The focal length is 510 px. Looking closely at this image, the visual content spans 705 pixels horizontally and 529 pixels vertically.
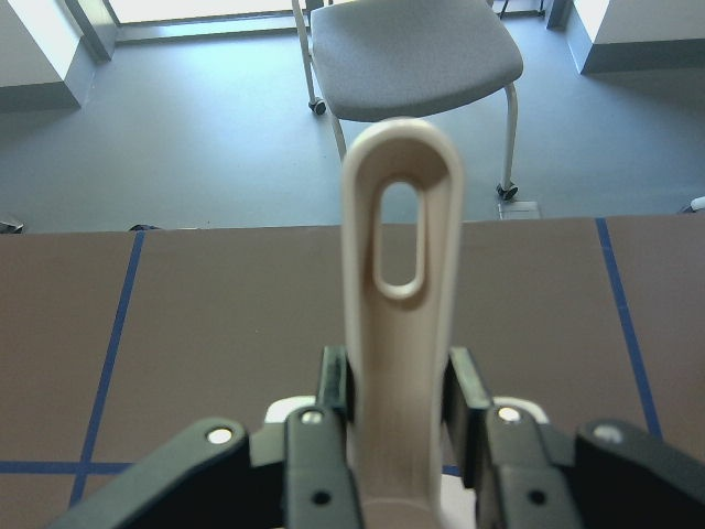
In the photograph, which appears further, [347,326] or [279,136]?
[279,136]

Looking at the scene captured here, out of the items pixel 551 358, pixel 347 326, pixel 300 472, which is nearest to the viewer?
pixel 300 472

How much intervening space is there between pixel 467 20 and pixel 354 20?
26.3cm

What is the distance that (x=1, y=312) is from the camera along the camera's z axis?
1.656 ft

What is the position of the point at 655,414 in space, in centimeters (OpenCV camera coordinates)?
(23.9, 12.2, 40.7)

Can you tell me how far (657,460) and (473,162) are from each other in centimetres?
151.8

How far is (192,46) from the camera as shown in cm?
196.4

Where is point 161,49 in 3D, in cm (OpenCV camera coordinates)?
(-75.9, -83.0, 197.2)

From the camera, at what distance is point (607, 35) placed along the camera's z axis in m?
1.606

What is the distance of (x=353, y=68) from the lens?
112.2 centimetres

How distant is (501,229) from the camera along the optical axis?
1.653 ft

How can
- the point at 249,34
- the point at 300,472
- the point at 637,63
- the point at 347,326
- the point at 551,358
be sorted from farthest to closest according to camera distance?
the point at 249,34
the point at 637,63
the point at 551,358
the point at 347,326
the point at 300,472

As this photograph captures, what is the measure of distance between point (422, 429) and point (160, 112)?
185.7 cm

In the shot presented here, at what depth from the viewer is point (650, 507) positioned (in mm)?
93

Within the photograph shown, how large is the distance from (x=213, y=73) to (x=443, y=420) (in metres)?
1.949

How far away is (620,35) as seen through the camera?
1.604m

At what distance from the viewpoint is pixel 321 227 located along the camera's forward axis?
0.522 meters

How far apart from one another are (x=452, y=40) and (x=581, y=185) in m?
0.611

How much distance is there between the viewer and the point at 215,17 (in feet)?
6.575

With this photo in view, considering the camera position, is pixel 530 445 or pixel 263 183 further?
pixel 263 183

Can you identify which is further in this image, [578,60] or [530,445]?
[578,60]

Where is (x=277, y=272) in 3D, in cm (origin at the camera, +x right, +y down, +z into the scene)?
(-7.9, 0.9, 50.4)

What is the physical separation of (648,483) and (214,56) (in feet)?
6.846
